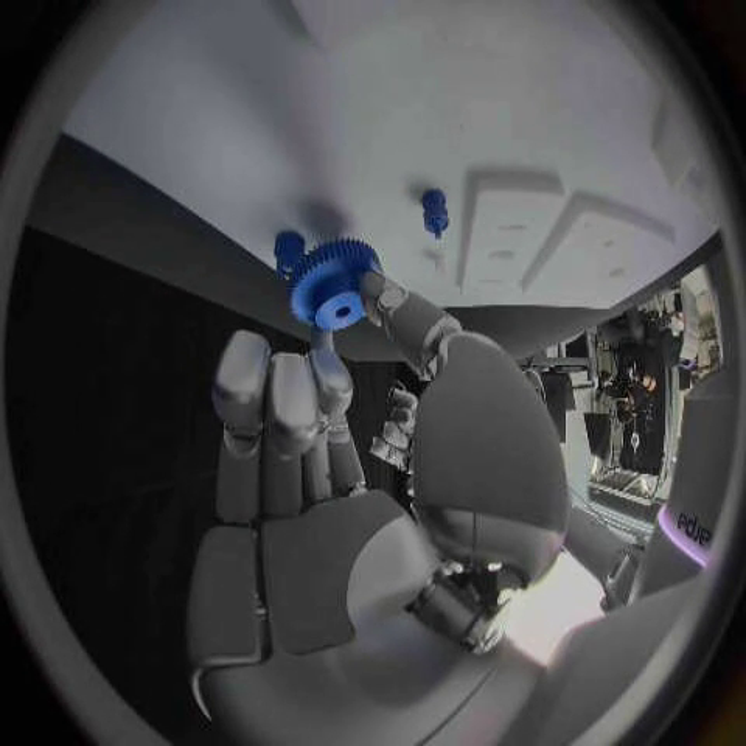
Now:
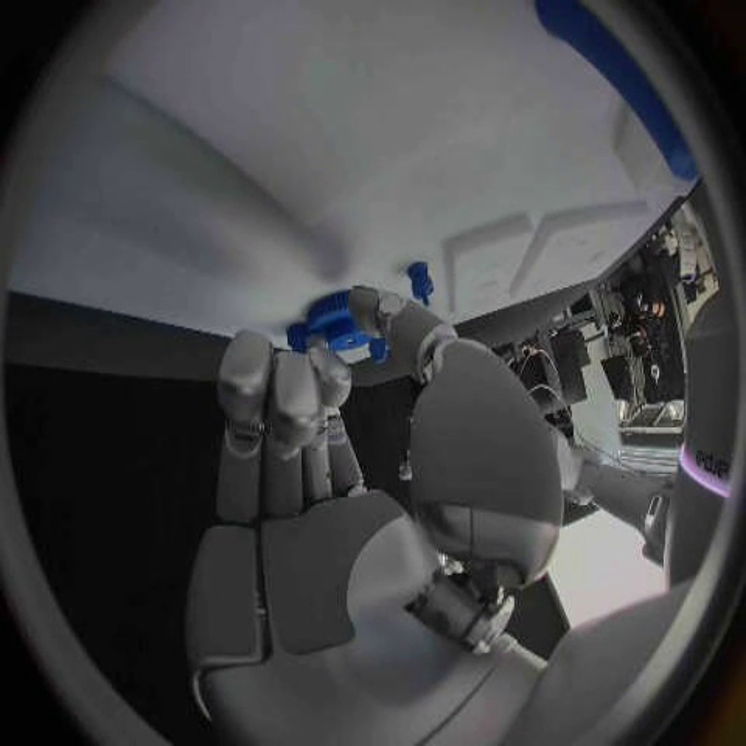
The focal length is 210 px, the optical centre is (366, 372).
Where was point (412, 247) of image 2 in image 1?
[429, 170]
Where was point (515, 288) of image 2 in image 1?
[529, 278]
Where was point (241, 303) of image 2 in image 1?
[231, 183]
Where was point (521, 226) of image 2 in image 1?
[553, 185]
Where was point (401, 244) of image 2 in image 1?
[421, 156]
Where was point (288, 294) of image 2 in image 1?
[283, 184]
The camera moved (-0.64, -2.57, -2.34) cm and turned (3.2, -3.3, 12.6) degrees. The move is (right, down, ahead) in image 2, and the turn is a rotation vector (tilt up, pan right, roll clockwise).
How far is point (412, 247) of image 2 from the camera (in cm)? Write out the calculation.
Same point in image 1: (429, 170)
Lens distortion: too large to triangulate
Estimated depth ≈ 10.6 cm
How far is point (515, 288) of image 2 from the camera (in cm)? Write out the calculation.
Same point in image 1: (529, 278)
Lens distortion: too large to triangulate
Estimated depth ≈ 16.3 cm
